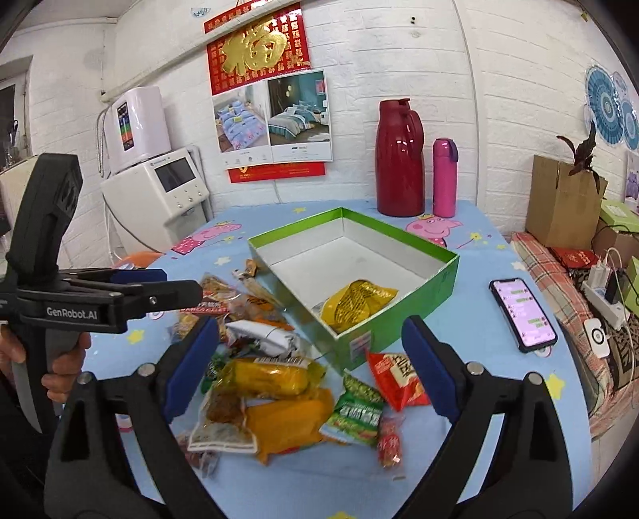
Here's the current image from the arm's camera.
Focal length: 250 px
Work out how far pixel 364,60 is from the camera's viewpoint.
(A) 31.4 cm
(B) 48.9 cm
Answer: (B)
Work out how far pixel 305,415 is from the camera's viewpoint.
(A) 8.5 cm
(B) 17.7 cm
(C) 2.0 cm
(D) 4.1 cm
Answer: (B)
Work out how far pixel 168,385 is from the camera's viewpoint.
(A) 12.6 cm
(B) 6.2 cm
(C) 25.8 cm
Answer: (B)
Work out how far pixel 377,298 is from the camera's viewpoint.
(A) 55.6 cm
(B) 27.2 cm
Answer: (B)
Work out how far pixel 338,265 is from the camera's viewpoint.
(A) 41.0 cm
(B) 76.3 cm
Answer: (A)
